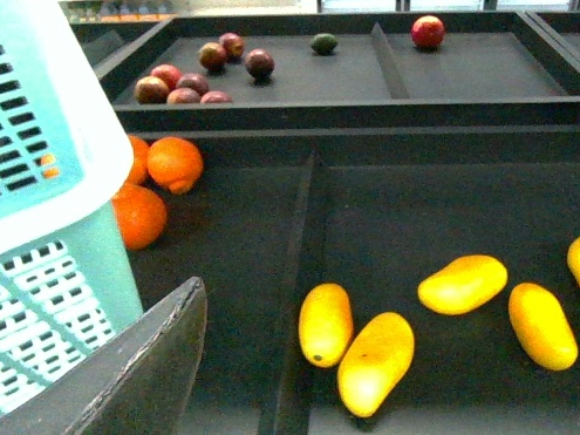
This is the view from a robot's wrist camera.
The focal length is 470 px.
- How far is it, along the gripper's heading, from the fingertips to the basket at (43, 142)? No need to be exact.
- 31 centimeters.
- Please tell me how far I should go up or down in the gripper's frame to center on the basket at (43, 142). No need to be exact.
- Move the gripper 10 centimeters down.
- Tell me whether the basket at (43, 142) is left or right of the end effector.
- Left, judging by the image.
